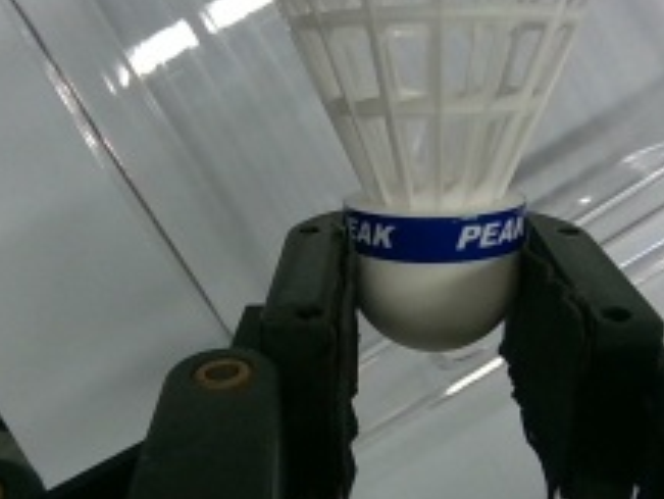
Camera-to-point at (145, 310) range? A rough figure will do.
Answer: Approx. 0.21 m
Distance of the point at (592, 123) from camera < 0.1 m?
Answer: No
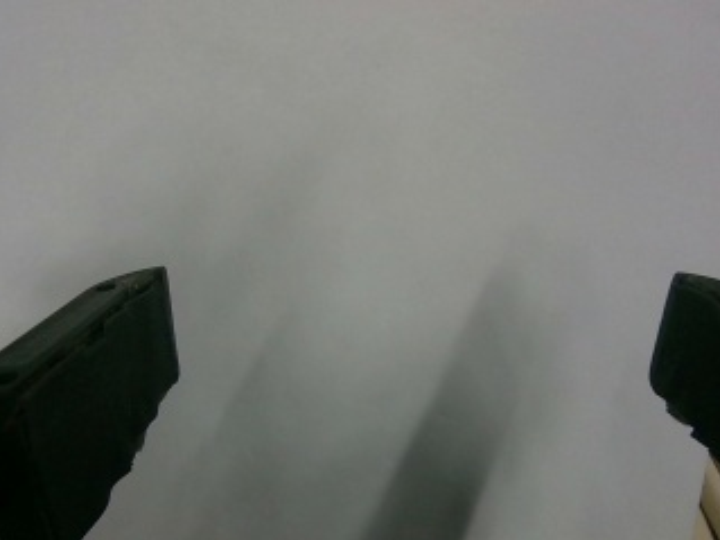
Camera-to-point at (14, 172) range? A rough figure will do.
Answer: Approx. 0.13 m
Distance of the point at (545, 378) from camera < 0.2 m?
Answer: Yes
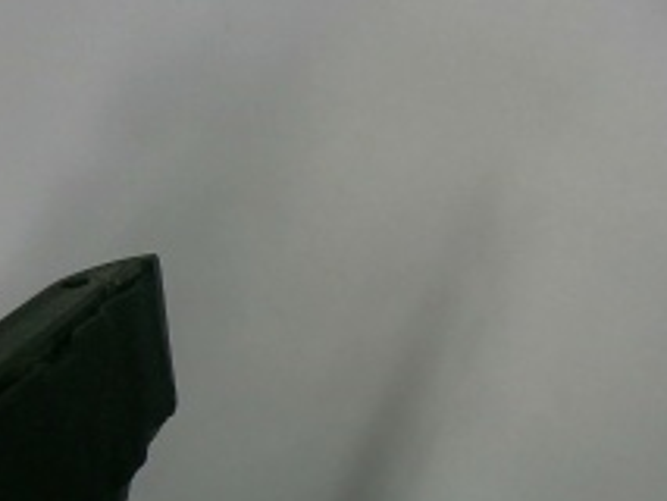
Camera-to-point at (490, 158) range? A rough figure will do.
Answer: Approx. 0.22 m
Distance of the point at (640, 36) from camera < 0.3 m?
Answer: Yes
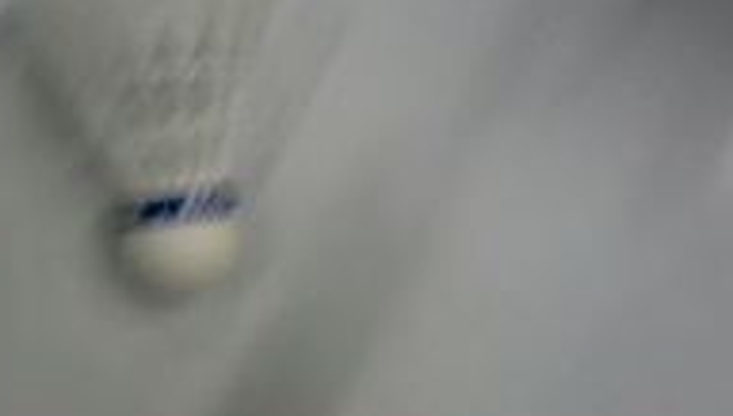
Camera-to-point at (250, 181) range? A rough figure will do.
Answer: Approx. 0.20 m
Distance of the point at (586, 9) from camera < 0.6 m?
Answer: Yes
